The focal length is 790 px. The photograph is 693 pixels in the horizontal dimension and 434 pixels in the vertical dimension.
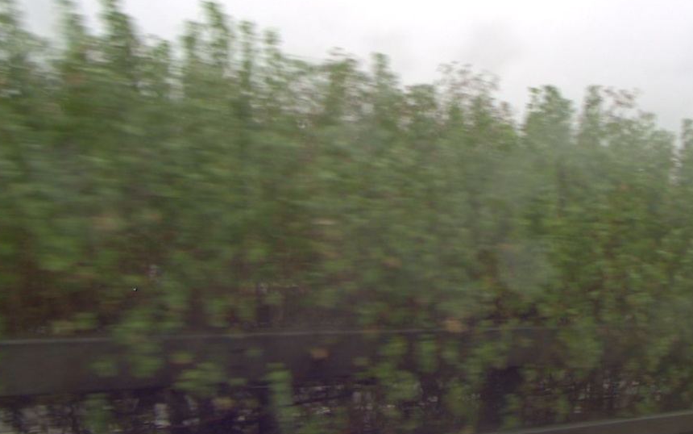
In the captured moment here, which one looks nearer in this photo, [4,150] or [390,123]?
[4,150]

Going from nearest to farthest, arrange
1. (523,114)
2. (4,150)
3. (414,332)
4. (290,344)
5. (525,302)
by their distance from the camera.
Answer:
(4,150)
(290,344)
(414,332)
(525,302)
(523,114)

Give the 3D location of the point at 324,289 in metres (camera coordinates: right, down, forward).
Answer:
(-0.09, 0.27, 3.09)

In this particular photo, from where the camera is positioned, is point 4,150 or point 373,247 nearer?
point 4,150

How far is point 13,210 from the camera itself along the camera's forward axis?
2547 millimetres

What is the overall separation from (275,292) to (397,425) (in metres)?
0.69

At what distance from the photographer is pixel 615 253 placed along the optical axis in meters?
3.59

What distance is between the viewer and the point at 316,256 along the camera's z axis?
3.25m

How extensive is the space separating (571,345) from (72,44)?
7.28 feet

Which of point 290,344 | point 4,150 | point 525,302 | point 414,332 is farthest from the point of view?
point 525,302

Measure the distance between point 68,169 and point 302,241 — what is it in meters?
0.82

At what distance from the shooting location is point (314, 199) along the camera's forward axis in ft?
9.19

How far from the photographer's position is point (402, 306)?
3.01 metres

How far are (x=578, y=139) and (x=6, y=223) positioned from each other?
101 inches

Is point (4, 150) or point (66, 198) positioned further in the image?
point (66, 198)

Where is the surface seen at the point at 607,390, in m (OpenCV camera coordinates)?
(1.29, 0.82, 3.86)

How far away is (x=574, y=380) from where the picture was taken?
3665 millimetres

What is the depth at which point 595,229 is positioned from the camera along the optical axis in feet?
12.0

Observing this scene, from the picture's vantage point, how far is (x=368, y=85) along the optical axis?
323 centimetres

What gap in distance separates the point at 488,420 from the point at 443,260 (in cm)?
97

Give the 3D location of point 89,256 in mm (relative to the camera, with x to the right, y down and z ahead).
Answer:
(-793, 120, 2440)

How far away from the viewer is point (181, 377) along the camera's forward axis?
2.54 m

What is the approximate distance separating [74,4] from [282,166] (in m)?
0.90
